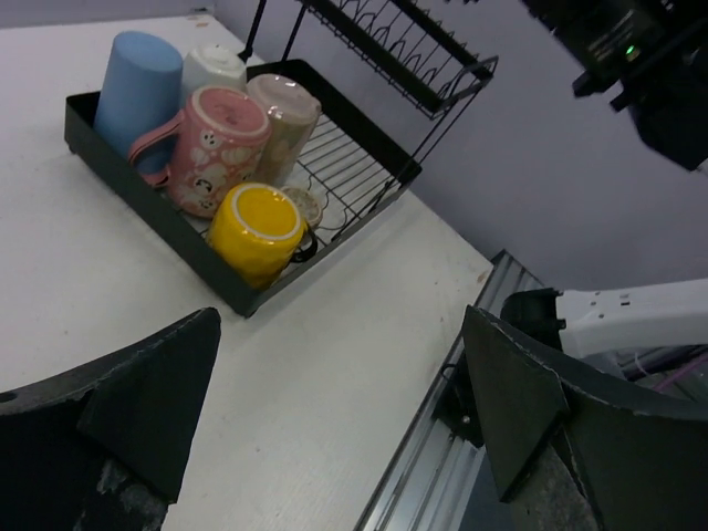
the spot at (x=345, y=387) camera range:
48.0 cm
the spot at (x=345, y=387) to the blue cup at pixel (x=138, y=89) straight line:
36.6 cm
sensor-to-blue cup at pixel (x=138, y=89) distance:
40.1 cm
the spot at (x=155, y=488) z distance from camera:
10.6 cm
